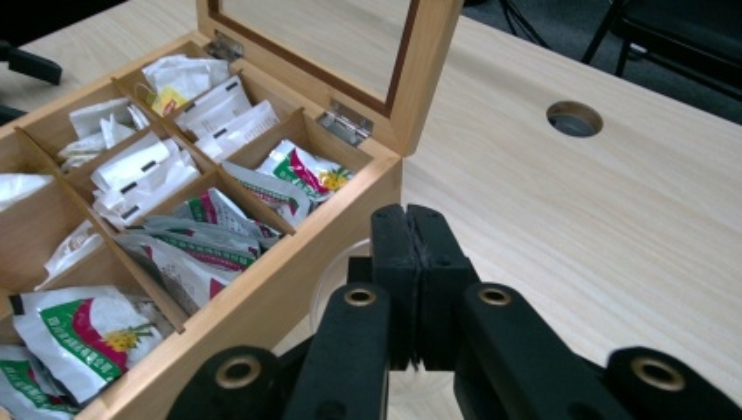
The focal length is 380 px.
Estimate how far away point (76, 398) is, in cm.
15.5
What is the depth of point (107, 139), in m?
0.26
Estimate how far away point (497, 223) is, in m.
0.29
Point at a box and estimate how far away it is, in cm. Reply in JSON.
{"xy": [350, 107], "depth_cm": 24.6}
